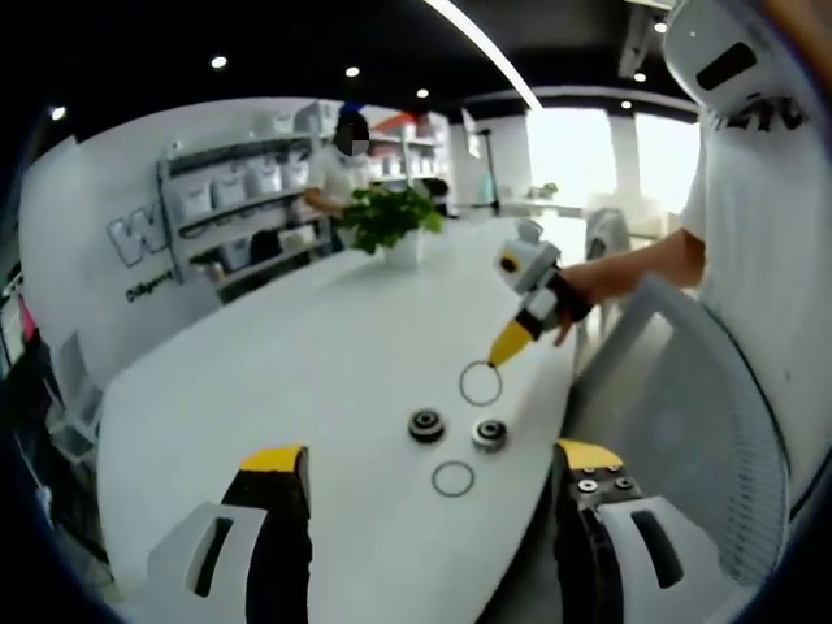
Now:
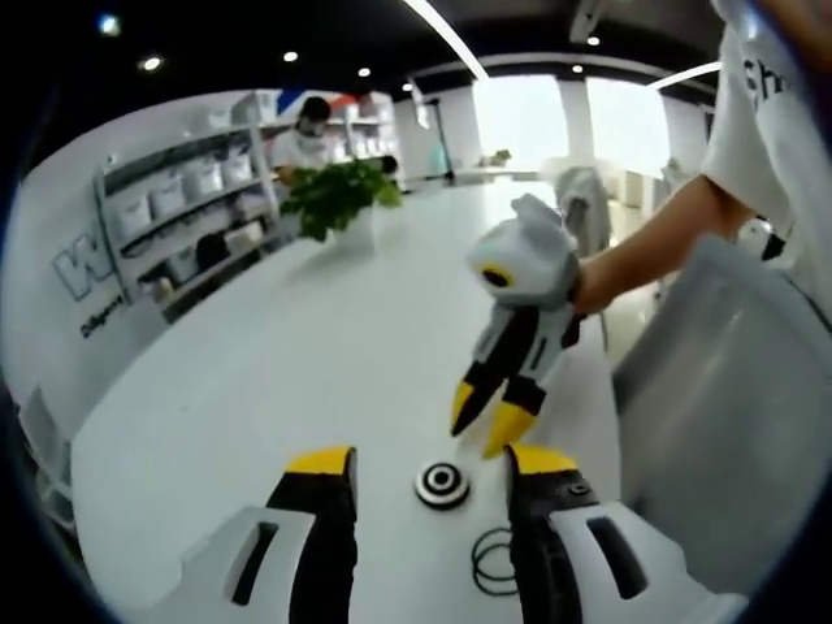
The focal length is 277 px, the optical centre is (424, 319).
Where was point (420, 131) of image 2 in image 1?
[471, 158]
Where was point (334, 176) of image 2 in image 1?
[386, 200]
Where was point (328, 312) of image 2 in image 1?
[370, 312]
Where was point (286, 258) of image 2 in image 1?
[335, 264]
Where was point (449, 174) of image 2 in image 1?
[495, 204]
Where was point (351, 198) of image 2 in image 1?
[400, 221]
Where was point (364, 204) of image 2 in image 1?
[411, 228]
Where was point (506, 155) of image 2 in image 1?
[553, 188]
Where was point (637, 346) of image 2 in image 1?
[594, 359]
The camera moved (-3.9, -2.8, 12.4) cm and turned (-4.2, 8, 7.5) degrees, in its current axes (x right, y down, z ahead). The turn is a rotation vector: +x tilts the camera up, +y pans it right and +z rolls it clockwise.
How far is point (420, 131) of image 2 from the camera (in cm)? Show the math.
Match in image 1: (471, 158)
Lens distortion: too large to triangulate
Depth ≈ 403.6 cm
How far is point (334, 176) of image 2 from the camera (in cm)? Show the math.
Match in image 1: (386, 200)
Lens distortion: too large to triangulate
Depth ≈ 65.5 cm
